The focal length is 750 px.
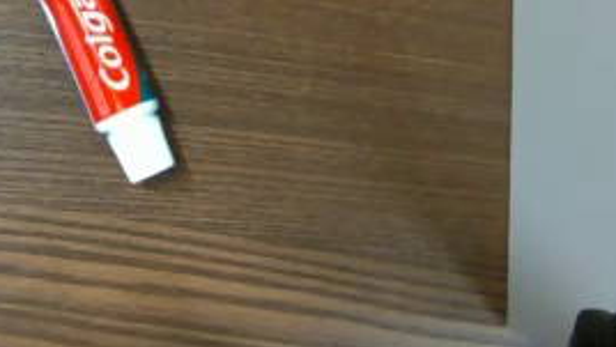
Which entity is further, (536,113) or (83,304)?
(536,113)

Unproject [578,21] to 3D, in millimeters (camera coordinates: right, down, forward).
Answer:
(87, -50, 251)

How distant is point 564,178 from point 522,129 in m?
0.032

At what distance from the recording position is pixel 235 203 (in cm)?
26.2

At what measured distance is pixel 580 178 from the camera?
25.2 centimetres

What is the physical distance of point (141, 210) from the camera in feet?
0.829

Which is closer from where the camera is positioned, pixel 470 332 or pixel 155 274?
pixel 155 274

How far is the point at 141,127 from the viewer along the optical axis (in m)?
0.232

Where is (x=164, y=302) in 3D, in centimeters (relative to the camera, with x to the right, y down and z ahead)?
(-5.0, 4.3, 25.7)

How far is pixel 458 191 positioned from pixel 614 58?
3.04 inches

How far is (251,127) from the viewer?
0.263 m

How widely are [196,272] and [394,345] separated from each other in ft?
0.253

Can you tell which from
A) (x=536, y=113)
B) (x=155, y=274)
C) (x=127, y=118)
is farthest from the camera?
(x=536, y=113)

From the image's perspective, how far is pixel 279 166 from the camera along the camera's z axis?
26.6 centimetres

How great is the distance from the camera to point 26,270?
24.2 centimetres

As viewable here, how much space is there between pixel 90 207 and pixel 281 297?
0.241 feet

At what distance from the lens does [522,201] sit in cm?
28.7

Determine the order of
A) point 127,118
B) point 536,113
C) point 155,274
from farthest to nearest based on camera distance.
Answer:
point 536,113 > point 155,274 > point 127,118

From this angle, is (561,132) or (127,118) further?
(561,132)

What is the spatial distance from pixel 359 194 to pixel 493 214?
5.3 centimetres

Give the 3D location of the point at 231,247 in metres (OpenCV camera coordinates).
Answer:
(-0.028, 0.025, 0.263)

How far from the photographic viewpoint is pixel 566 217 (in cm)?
25.9
